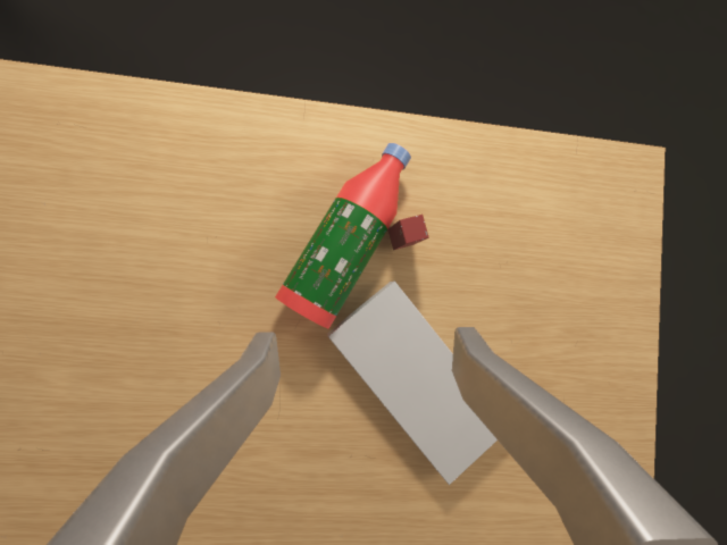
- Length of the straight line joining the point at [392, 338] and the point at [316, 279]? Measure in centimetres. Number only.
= 11.0
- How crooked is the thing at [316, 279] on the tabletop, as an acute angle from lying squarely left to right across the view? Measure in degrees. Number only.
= 59
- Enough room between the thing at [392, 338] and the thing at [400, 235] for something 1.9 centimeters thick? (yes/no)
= yes
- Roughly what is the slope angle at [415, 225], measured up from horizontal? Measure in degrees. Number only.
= 0
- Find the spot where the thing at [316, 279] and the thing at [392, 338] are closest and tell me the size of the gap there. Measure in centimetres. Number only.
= 0.7
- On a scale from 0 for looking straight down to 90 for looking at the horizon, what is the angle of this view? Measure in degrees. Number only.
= 8
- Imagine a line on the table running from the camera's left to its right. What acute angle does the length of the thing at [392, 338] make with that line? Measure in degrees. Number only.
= 51
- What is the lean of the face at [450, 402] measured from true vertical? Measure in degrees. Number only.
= 90
